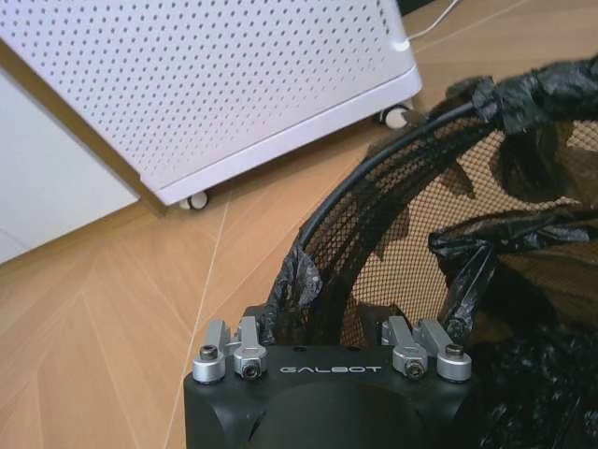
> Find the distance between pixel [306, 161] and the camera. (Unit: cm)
roughly 74.6 centimeters
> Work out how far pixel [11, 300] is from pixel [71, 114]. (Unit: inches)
roughly 24.3 inches
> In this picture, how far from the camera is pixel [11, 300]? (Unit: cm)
roughly 99.8 centimeters
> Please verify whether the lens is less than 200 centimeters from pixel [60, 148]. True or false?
true
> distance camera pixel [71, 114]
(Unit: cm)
roughly 70.1 centimeters
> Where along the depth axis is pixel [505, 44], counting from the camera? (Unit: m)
roughly 0.676 meters
